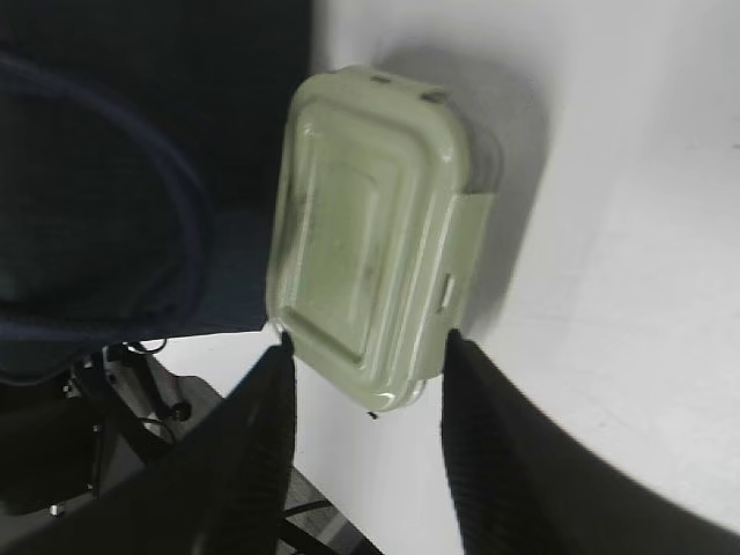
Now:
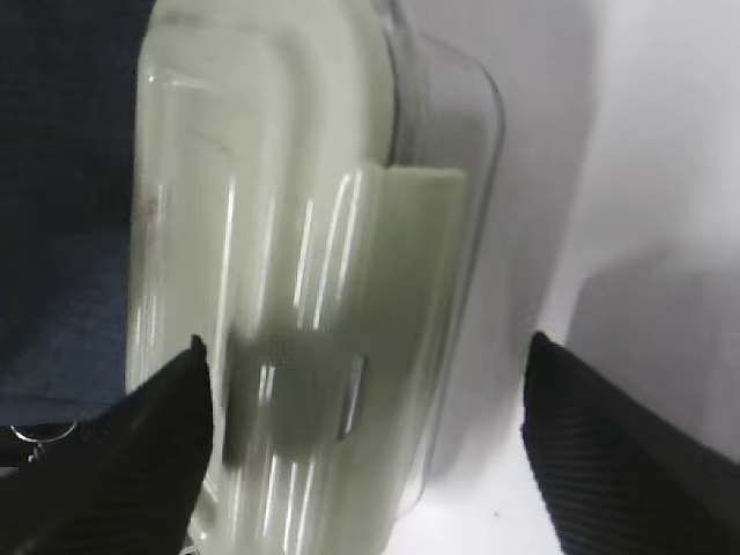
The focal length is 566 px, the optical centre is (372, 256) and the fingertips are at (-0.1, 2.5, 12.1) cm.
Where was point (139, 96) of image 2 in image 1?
[295, 137]
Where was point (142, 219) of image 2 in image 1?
[294, 205]
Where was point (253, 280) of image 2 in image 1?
[393, 243]
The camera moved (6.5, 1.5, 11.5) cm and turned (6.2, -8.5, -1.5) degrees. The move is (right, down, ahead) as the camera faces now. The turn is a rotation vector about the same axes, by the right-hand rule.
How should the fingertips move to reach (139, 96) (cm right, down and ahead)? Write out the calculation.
Match in image 1: (295, 137)
Lens distortion: small
With the camera's turn undone = (295, 137) rotated by (-6.2, 8.5, 1.5) degrees = (382, 200)
Shift in x = 382 − 139 = 243 px
Pixels from centre = 382 − 372 = 10 px
Depth = (focal length × move right − pixels from centre × move ahead) / shift = (566 × 6.5 − 10 × 11.5) / 243 = (3679 − 115) / 243 = 3564 / 243 = 14.7 cm
Right of the camera = (x − centre x) × depth / focal length = (139 − 372) × 14.7 / 566 = -6.1 cm
Down from the camera = (y − centre y) × depth / focal length = (96 − 256) × 14.7 / 566 = -4.2 cm
From the fingertips = (right, down, depth) − fingertips = (-6.1, -4.2, 14.7) − (-0.1, 2.5, 12.1) = (-6.0, -6.7, 2.6) cm
Between the fingers? no
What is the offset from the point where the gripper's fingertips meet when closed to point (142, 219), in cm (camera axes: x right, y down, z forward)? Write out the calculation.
Match in image 1: (294, 205)
Lens distortion: small
With the camera's turn undone = (294, 205) rotated by (-6.2, 8.5, 1.5) degrees = (379, 266)
Shift in x = 379 − 142 = 237 px
Pixels from centre = 379 − 372 = 7 px
Depth = (focal length × move right − pixels from centre × move ahead) / shift = (566 × 6.5 − 7 × 11.5) / 237 = (3679 − 80.5) / 237 = 3598.5 / 237 = 15.2 cm
Right of the camera = (x − centre x) × depth / focal length = (142 − 372) × 15.2 / 566 = -6.2 cm
Down from the camera = (y − centre y) × depth / focal length = (219 − 256) × 15.2 / 566 = -1.0 cm
From the fingertips = (right, down, depth) − fingertips = (-6.2, -1.0, 15.2) − (-0.1, 2.5, 12.1) = (-6.1, -3.5, 3.1) cm
Between the fingers? no
